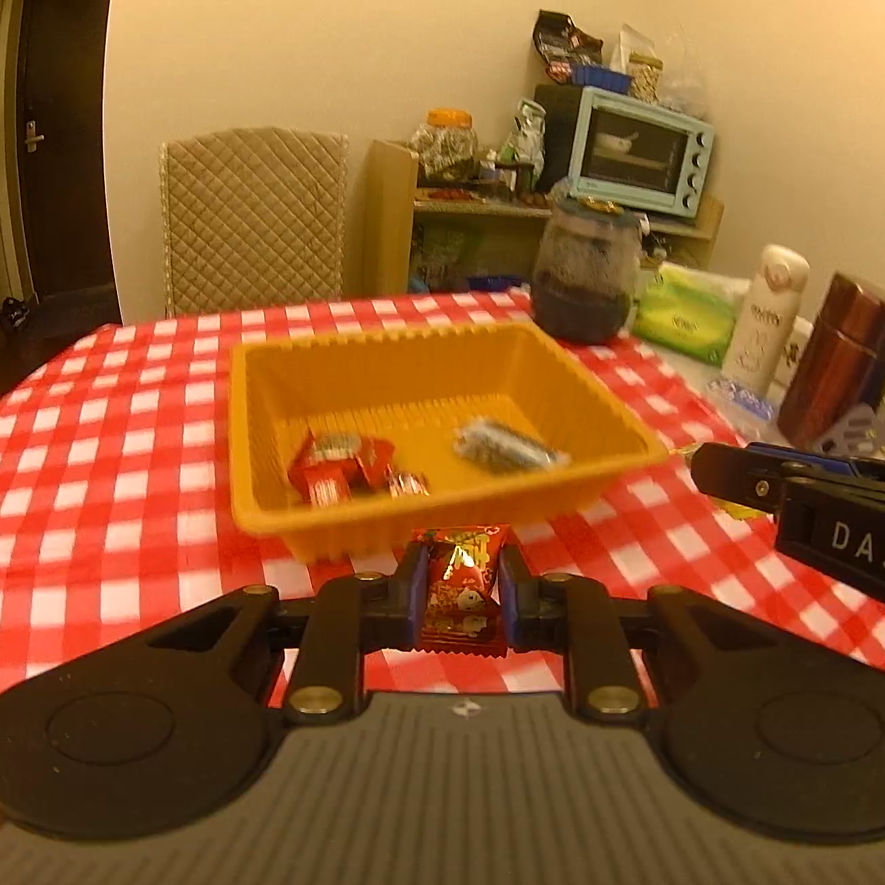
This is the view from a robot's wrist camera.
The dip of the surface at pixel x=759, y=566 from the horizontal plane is 0°.
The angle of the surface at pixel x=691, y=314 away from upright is 25°.
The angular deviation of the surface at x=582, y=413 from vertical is 15°.
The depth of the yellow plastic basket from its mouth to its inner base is 0.067 m.
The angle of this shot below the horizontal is 38°.
